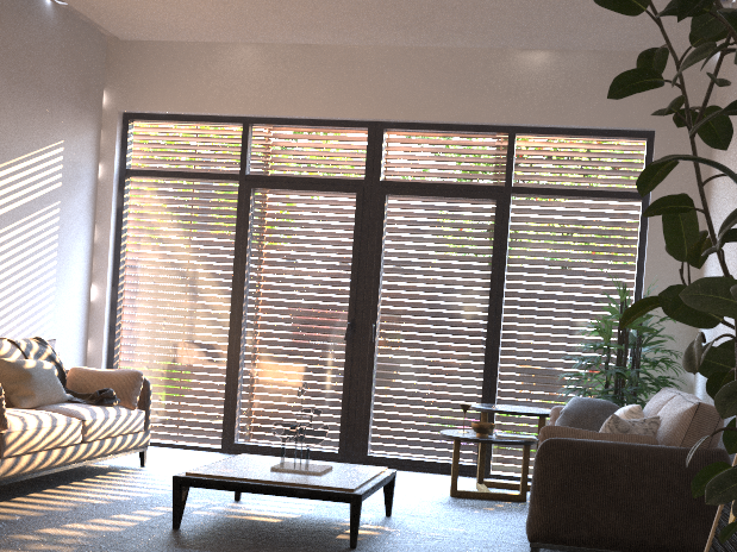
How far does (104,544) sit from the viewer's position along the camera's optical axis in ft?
16.9

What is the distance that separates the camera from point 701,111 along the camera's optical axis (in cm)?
290

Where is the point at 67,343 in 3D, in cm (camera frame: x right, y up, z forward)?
(-254, -57, 890)

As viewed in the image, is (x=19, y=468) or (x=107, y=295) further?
(x=107, y=295)

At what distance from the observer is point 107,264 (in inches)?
366

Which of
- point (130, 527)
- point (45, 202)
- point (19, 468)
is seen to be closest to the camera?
point (130, 527)

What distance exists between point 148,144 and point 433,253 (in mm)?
2736

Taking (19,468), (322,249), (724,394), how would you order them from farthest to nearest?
(322,249)
(19,468)
(724,394)

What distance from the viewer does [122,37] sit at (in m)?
8.93

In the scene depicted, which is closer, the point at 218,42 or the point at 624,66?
the point at 624,66

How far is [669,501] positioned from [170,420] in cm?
533

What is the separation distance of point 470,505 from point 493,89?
3472mm

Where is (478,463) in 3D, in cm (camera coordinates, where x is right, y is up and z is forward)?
(85, -146, 811)

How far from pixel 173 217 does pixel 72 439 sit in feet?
10.2

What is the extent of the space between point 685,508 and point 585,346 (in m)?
2.60

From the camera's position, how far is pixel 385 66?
29.2 feet

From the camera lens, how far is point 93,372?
25.7 ft

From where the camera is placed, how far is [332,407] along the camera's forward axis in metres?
8.99

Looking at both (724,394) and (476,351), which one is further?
(476,351)

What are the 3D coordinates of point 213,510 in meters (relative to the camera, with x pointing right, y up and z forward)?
(-0.93, -1.41, 6.27)

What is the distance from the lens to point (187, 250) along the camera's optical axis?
9332mm

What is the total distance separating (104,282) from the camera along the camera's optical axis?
9279 millimetres

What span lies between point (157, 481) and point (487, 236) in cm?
340
